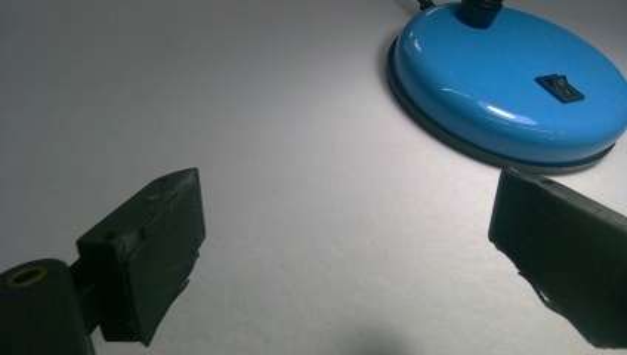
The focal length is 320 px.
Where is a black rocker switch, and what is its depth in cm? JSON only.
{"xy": [559, 88], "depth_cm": 16.9}
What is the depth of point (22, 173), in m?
0.137
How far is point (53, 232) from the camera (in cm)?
12.3
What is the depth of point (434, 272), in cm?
12.9
